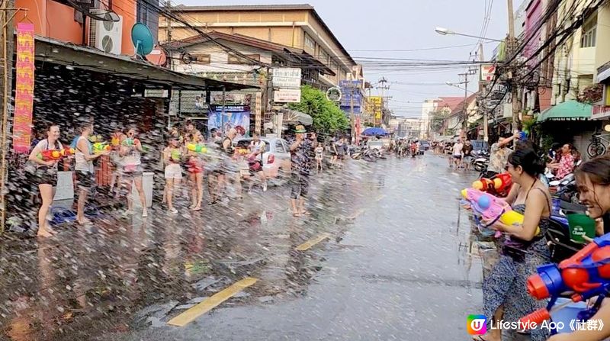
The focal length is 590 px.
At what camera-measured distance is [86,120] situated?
1559cm

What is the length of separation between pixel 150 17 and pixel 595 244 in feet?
70.3

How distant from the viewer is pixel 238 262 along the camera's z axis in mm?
7164

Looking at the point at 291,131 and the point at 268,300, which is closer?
the point at 268,300

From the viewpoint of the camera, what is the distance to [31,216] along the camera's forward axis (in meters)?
9.48

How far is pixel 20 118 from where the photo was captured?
8578mm

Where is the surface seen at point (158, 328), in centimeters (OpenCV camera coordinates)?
(-116, 125, 466)

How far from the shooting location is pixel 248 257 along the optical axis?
24.4 ft

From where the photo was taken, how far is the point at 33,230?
8.73 m

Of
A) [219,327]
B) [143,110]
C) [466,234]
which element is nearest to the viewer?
[219,327]

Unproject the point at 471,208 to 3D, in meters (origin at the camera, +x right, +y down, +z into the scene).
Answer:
(1.25, 0.29, 4.42)

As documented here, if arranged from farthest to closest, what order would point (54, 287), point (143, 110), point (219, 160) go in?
point (143, 110), point (219, 160), point (54, 287)

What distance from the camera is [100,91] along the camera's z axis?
16656 mm

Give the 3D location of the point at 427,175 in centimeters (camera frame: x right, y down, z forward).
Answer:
(548, 20, 2628)

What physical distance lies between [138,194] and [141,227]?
2.06 metres

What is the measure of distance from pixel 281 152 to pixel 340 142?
15.4 m

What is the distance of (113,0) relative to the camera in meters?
17.5

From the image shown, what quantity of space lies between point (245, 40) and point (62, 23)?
22295mm

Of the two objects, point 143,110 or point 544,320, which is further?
point 143,110

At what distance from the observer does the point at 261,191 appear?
15.8m

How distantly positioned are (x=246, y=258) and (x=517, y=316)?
375cm

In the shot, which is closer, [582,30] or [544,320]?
[544,320]

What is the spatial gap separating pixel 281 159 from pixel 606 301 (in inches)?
638
